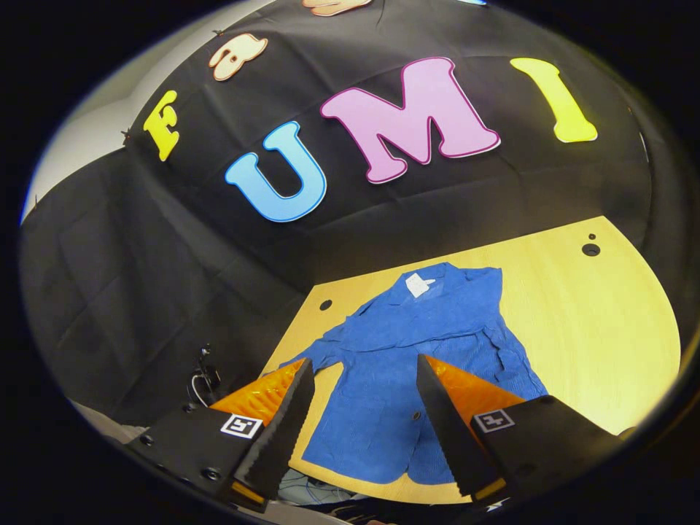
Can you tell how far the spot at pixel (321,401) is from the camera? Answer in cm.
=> approx. 45.4 centimetres
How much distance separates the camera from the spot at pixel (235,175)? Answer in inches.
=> approx. 25.9 inches
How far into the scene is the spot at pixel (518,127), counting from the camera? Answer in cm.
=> approx. 34.5 centimetres
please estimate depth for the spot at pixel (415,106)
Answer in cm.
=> approx. 40.0 centimetres
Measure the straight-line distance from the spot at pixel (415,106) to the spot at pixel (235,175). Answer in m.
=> approx. 0.587 metres
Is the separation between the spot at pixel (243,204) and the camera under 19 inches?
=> no
